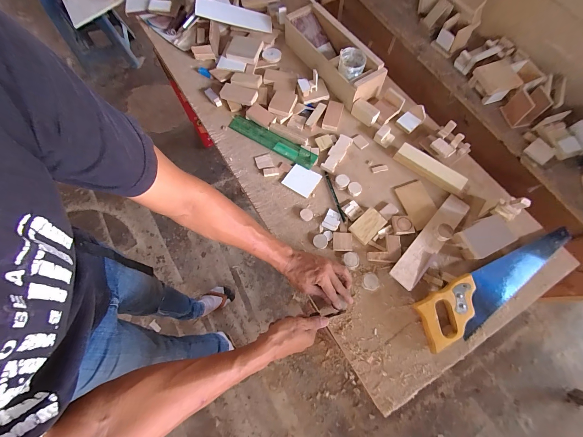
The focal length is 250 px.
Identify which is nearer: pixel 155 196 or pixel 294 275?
pixel 155 196

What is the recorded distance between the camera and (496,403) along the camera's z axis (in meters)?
1.080

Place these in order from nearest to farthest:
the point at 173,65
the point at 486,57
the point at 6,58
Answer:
the point at 6,58
the point at 486,57
the point at 173,65

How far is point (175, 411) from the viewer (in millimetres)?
315

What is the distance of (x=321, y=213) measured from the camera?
0.586m

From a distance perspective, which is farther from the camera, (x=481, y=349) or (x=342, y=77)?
(x=481, y=349)

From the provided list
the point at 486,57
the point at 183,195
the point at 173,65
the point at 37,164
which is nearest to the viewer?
the point at 37,164

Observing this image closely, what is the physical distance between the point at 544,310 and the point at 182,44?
1.862m

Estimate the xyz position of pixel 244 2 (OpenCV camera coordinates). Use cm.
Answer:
(-14.4, -66.4, 76.7)

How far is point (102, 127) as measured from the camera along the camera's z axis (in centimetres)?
23.3

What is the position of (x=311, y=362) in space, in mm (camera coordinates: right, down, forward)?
(92, 674, 1170)

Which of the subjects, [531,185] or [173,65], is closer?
[531,185]

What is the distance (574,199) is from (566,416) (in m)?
1.145

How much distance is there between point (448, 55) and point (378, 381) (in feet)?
2.766

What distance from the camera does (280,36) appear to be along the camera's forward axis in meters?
0.745

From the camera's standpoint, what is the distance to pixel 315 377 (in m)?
1.143

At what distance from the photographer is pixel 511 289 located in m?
0.518

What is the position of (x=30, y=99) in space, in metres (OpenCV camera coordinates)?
(-0.181, -0.082, 0.173)

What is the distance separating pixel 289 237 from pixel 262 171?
18.2 cm

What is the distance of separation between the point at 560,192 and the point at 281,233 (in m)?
0.645

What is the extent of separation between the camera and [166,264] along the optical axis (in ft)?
4.270

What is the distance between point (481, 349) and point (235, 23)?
5.290 ft

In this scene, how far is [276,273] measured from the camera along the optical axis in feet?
4.299
